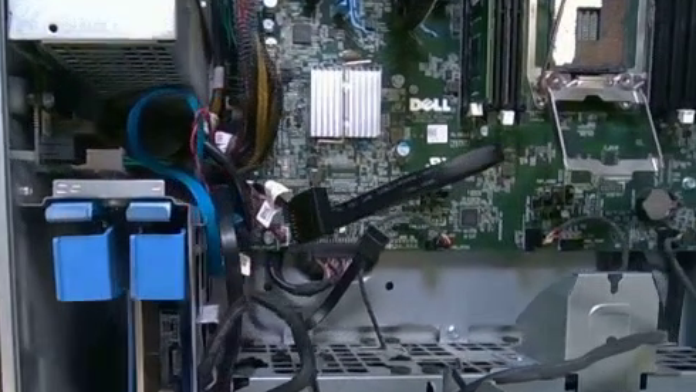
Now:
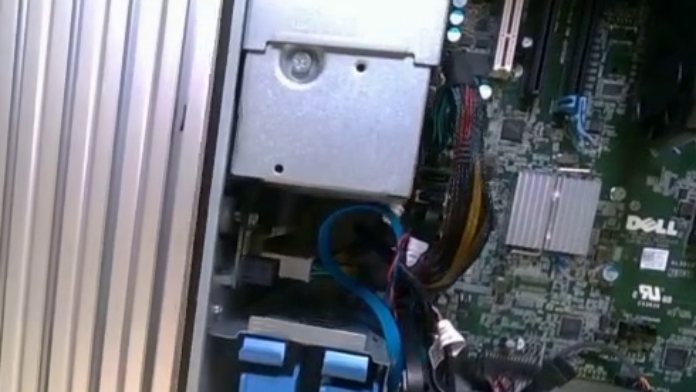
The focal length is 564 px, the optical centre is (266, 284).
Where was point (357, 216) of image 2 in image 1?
[160, 105]
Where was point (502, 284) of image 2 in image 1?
[316, 175]
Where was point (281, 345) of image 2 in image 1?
[88, 205]
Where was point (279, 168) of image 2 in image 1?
[53, 28]
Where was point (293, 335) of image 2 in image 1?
[97, 192]
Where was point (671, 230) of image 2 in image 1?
[445, 107]
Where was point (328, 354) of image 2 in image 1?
[132, 204]
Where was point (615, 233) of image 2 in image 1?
[402, 115]
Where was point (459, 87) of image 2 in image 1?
out of view
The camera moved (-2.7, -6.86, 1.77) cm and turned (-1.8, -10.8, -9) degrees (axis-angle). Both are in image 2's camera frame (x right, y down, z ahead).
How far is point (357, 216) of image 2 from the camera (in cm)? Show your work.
Match in image 1: (160, 105)
Lens distortion: small
Corrected for the turn = (160, 105) rotated by (1.8, 10.8, 9) degrees = (297, 82)
Disparity in y = 82 - 216 = -134 px
Pixels from centre = 82 - 284 = -202 px
Depth = (focal length · move down - pixels from centre · move ahead) / disparity = (564 · (-6.86) - (-202) · 1.77) / (-134) = (-3869.04 - (-357.54)) / (-134) = -3511.5 / (-134) = 26.2 cm
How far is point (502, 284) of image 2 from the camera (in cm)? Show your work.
Match in image 1: (316, 175)
Lens distortion: small
Corrected for the turn = (316, 175) rotated by (1.8, 10.8, 9) degrees = (446, 170)
Disparity in y = 170 - 284 = -114 px
Pixels from centre = 170 - 284 = -114 px
Depth = (focal length · move down - pixels from centre · move ahead) / disparity = (564 · (-6.86) - (-114) · 1.77) / (-114) = (-3869.04 - (-201.78)) / (-114) = -3667.26 / (-114) = 32.2 cm
